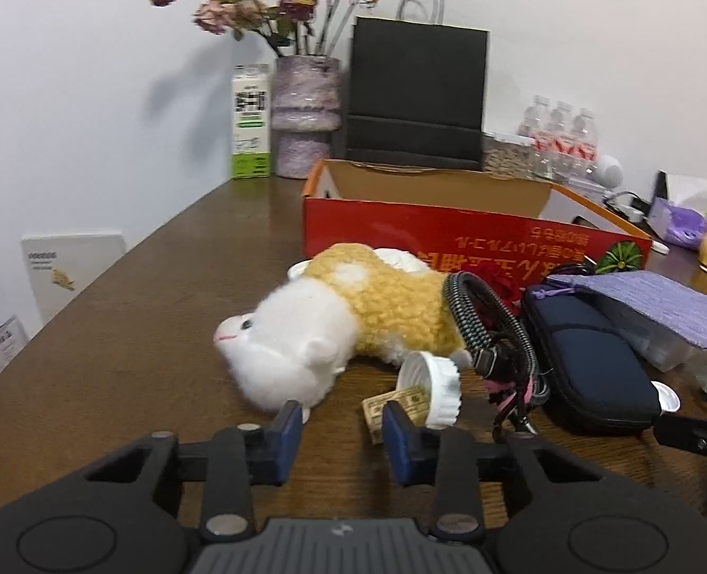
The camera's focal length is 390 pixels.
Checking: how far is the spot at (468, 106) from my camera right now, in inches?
The depth is 25.9 inches.

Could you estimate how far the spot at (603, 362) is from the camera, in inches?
7.7 inches, roughly.

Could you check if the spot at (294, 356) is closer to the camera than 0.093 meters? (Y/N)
N

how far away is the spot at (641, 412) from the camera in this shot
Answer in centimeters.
The spot at (641, 412) sits about 16.5 centimeters away.

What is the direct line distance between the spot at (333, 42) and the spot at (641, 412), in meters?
Straight line: 0.795 meters.

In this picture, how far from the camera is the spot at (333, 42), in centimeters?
It's 69.1 centimeters away.

